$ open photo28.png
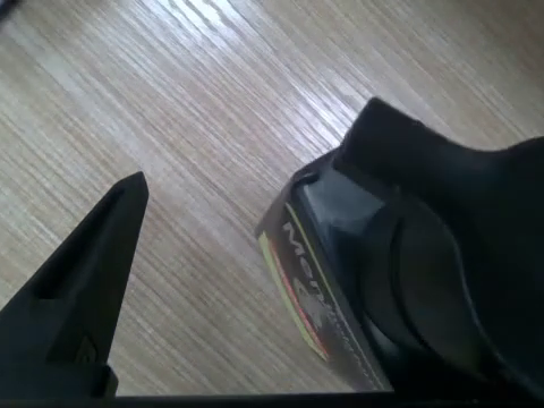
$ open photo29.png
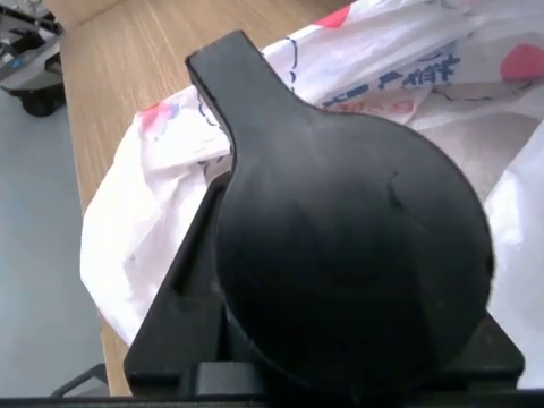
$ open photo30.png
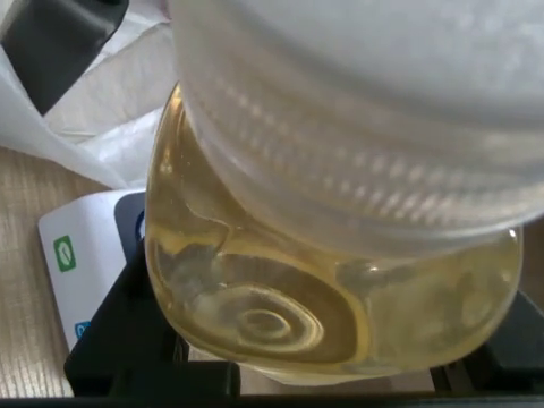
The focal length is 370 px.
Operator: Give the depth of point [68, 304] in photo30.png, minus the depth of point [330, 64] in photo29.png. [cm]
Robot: -4.4
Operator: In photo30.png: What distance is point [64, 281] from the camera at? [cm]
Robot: 19.3
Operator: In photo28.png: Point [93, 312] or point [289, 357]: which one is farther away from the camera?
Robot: point [289, 357]
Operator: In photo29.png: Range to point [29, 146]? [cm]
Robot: 162.0
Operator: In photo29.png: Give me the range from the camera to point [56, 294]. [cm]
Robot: 116.0
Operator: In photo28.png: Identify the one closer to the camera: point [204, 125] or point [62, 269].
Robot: point [62, 269]
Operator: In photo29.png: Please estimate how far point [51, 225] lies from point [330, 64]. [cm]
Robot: 138.3
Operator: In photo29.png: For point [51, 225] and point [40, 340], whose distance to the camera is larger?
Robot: point [51, 225]
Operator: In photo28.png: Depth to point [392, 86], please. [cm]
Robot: 17.6
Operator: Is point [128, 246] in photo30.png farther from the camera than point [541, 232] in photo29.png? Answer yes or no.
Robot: Yes.
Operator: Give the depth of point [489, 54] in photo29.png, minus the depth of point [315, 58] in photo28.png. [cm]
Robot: 6.6
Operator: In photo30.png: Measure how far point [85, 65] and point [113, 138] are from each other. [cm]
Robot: 7.2
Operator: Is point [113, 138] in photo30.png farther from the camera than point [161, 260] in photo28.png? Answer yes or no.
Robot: Yes.
